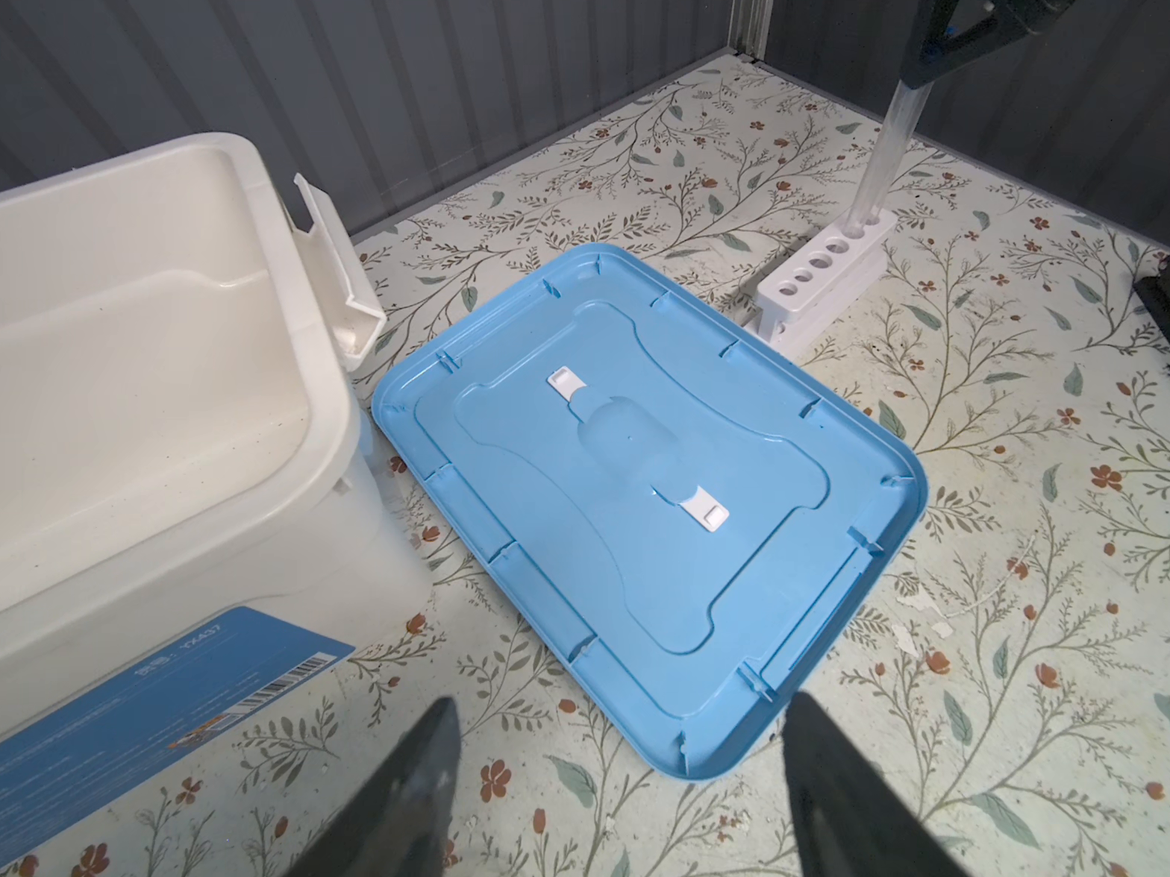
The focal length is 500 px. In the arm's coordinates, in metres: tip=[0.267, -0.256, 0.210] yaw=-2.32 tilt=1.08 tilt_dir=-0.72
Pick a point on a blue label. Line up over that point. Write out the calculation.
Blue label: pixel (93, 748)
Going straight down, the gripper lands at: (635, 781)
Error right in the picture ≈ -0.215 m
Error up in the picture ≈ 0.010 m
Picture right, in the arm's axes = (cos(yaw), sin(yaw)) = (cos(-2.32), sin(-2.32)) = (-0.681, -0.732)
Picture up, in the arm's axes = (-sin(yaw), cos(yaw)) = (0.732, -0.681)
Move = error right × picture right + error up × picture up = -0.215 × (-0.681, -0.732) + 0.010 × (0.732, -0.681) = (0.154, 0.151) m
Goal = tip + move = (0.267, -0.256) + (0.154, 0.151) = (0.421, -0.105) m
Length of the move = √(0.154² + 0.151²) = 0.216 m
Lined up before the move (within 0.02 m)? 0.216 ≥ 0.02, so no
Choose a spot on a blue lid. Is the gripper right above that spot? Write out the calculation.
Blue lid: pixel (686, 508)
Going straight down, the gripper lands at: (635, 781)
Error right in the picture ≈ 0.037 m
Error up in the picture ≈ 0.138 m
Picture right, in the arm's axes = (cos(yaw), sin(yaw)) = (cos(-2.32), sin(-2.32)) = (-0.681, -0.732)
Picture up, in the arm's axes = (-sin(yaw), cos(yaw)) = (0.732, -0.681)
Move = error right × picture right + error up × picture up = 0.037 × (-0.681, -0.732) + 0.138 × (0.732, -0.681) = (0.076, -0.121) m
Goal = tip + move = (0.267, -0.256) + (0.076, -0.121) = (0.343, -0.377) m
Length of the move = √(0.076² + (-0.121)²) = 0.143 m
Lined up (within 0.02 m)? 0.143 ≥ 0.02, so no
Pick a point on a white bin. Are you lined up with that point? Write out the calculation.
White bin: pixel (138, 484)
Going straight down, the gripper lands at: (635, 781)
Error right in the picture ≈ -0.336 m
Error up in the picture ≈ 0.165 m
Picture right, in the arm's axes = (cos(yaw), sin(yaw)) = (cos(-2.32), sin(-2.32)) = (-0.681, -0.732)
Picture up, in the arm's axes = (-sin(yaw), cos(yaw)) = (0.732, -0.681)
Move = error right × picture right + error up × picture up = -0.336 × (-0.681, -0.732) + 0.165 × (0.732, -0.681) = (0.350, 0.134) m
Goal = tip + move = (0.267, -0.256) + (0.350, 0.134) = (0.617, -0.122) m
Length of the move = √(0.350² + 0.134²) = 0.375 m
Lined up (within 0.02 m)? 0.375 ≥ 0.02, so no
